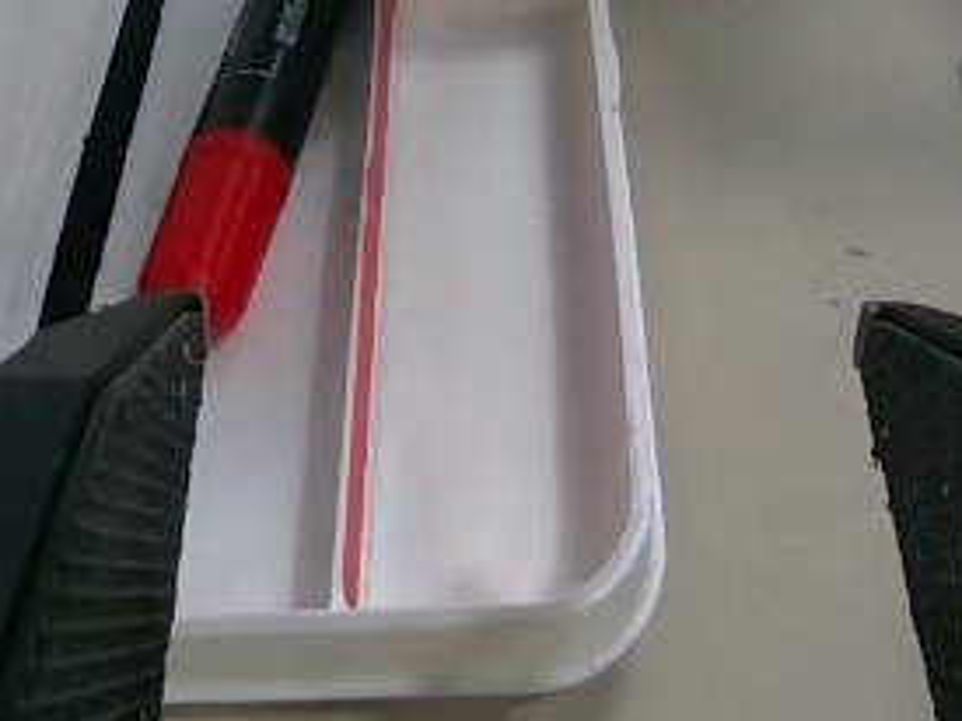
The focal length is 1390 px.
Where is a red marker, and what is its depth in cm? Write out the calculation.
Location: (250, 78)
Edge pixels: (223, 67), (315, 100)
Size in pixels = √((315 − 223)² + (100 − 67)²) = 98 px
Actual size ≈ 1.6 cm
Depth = focal length × actual size ÷ size in pixels = 1390 × 1.6 ÷ 98 = 22.7 cm
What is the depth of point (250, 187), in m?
0.211
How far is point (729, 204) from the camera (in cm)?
22.0
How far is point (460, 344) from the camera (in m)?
0.204
